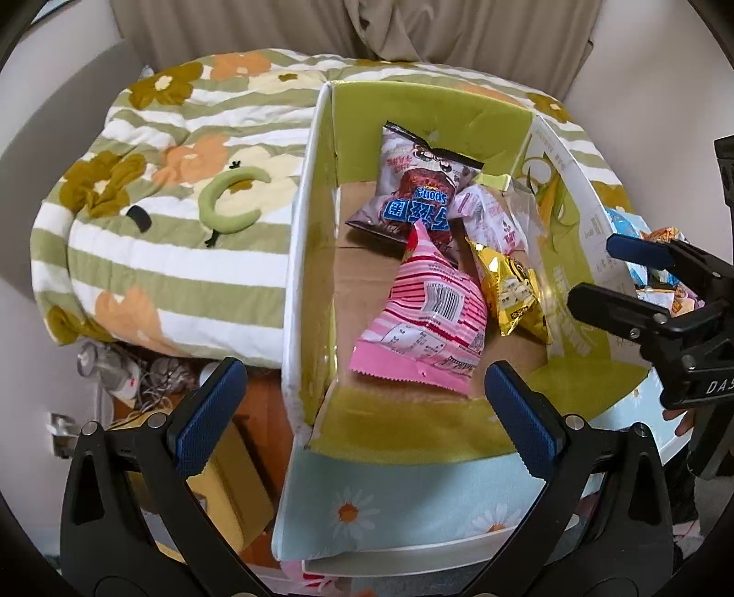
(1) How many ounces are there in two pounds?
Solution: There are 32 ounces in two pounds.
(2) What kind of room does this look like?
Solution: It looks like a bedroom, with a bed and a curtain behind it.
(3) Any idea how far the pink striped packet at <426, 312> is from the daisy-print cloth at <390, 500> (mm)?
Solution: The straight-line distance between the pink striped packet at <426, 312> and the daisy-print cloth at <390, 500> is 174 mm.
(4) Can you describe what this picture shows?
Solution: Black gripper arms with blue pads surround an open box of snack packets, with a flower-patterned bed behind it.
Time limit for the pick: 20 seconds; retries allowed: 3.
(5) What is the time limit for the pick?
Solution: 20 seconds
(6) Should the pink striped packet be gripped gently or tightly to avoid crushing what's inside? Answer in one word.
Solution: Gently
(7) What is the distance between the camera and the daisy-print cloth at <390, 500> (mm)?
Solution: The image puts the daisy-print cloth at <390, 500> at a depth of 194 mm.
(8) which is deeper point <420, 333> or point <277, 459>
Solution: Of the two, point <420, 333> and point <277, 459>, the farther is point <277, 459>.
